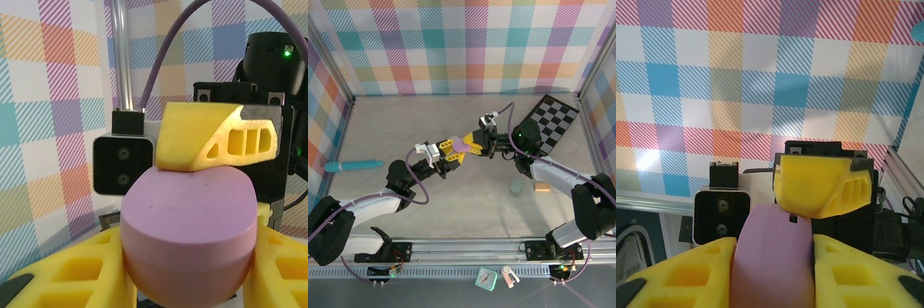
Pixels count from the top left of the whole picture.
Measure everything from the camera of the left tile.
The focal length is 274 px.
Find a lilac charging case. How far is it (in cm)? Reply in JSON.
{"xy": [190, 228], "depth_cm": 6.5}
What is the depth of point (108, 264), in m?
0.065
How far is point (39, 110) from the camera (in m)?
0.621
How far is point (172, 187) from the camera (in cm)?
8.2
